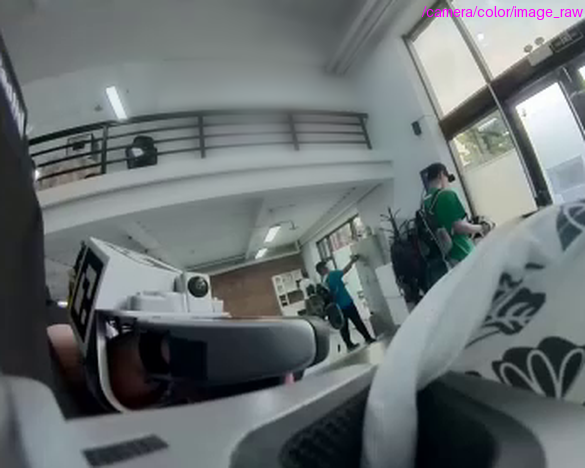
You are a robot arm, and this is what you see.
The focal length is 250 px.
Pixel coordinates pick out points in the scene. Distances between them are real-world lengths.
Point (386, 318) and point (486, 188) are 2.55 metres apart.
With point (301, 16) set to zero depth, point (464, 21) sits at -1.54 metres.
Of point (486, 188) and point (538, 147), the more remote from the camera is point (486, 188).
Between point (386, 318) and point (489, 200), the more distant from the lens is point (386, 318).
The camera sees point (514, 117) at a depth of 1.91 metres.
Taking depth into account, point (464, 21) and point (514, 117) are 1.58 metres apart.
